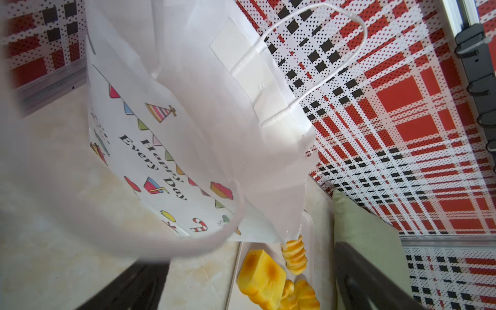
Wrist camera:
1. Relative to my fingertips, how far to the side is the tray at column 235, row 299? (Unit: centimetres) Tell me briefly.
Estimate: 3.1 cm to the left.
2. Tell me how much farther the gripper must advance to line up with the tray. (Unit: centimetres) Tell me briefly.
Roughly 12.6 cm.
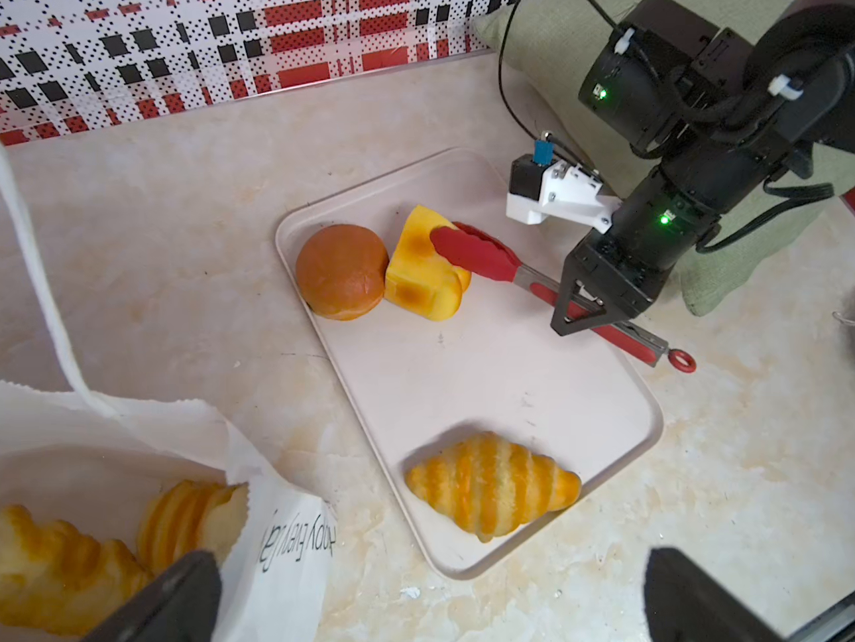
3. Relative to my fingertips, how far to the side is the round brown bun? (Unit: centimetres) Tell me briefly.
Estimate: 8.0 cm to the left.
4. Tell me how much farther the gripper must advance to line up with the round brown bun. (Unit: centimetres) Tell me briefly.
Roughly 34.5 cm.
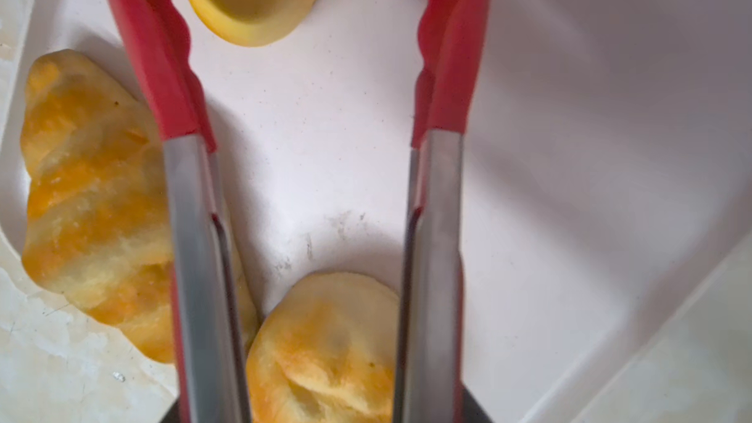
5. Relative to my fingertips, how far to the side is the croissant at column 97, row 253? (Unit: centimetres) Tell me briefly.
Estimate: 7.8 cm to the left.
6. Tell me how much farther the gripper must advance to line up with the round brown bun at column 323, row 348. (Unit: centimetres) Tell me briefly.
Roughly 4.1 cm.
